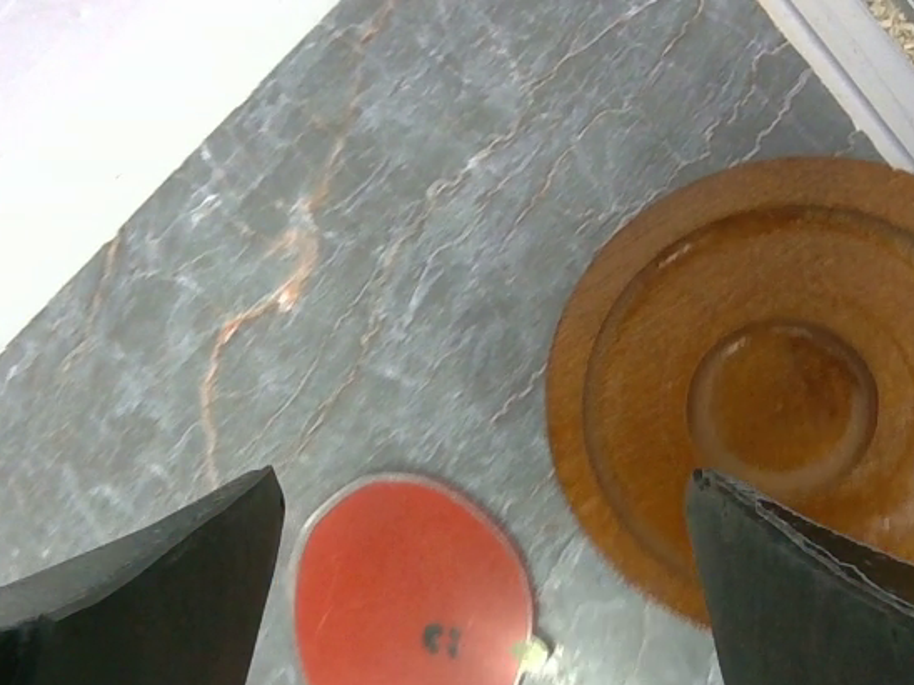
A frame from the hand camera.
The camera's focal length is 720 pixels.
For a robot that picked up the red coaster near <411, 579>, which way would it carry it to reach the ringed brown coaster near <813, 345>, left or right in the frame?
right
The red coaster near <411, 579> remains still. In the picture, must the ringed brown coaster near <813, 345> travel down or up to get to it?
down
